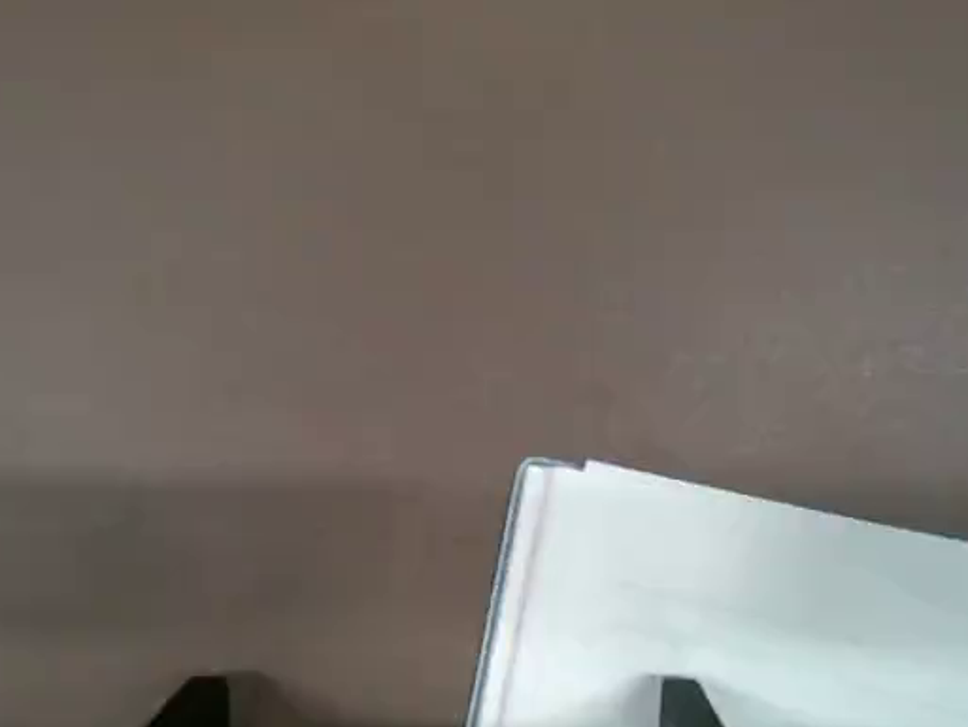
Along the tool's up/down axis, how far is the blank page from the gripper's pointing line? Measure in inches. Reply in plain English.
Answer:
In the end effector frame, the vertical misalignment between the approach axis and the blank page is 0.5 in up.
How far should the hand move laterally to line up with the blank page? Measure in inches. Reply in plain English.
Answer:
The TCP must translate sideways to align with the blank page, by 3.4 in to the right.
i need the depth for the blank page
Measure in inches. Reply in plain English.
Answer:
Relative to the camera, the blank page sits at a depth of 5.4 in.
